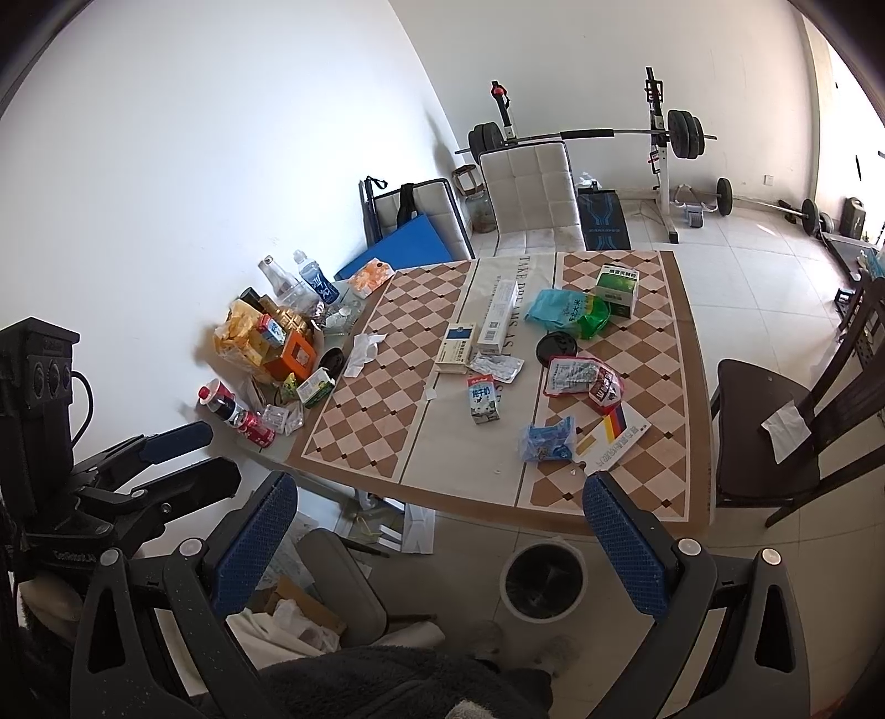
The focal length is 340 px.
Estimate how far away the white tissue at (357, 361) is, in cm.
81.3
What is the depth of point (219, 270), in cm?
77.9
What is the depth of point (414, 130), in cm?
155.0
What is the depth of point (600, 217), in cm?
163.9
